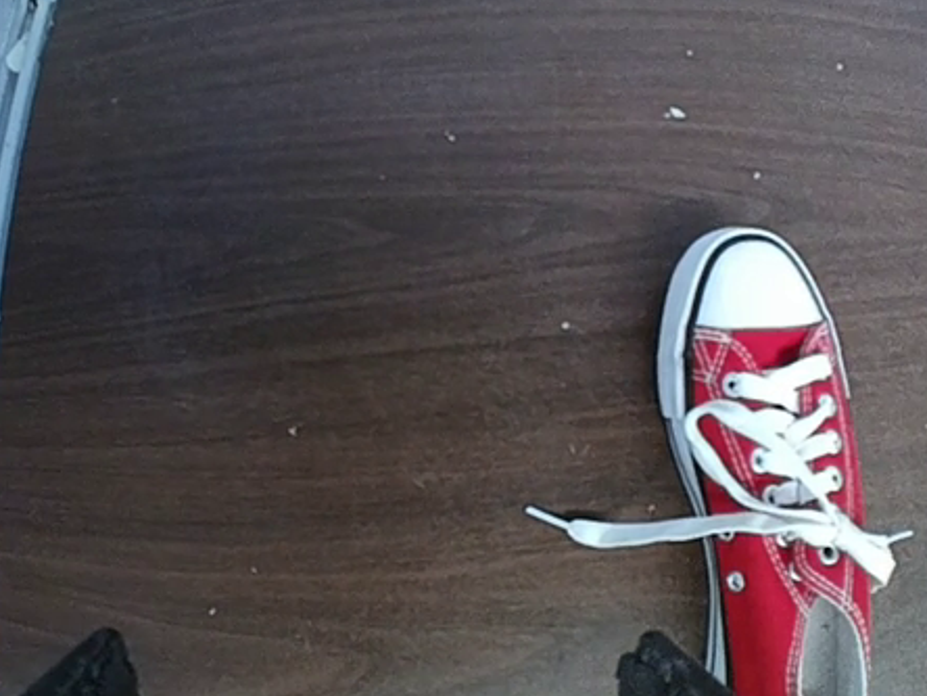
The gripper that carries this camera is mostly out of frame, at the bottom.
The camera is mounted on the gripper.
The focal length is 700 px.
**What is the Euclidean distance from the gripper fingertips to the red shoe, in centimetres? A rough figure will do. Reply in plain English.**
My estimate: 22 cm.

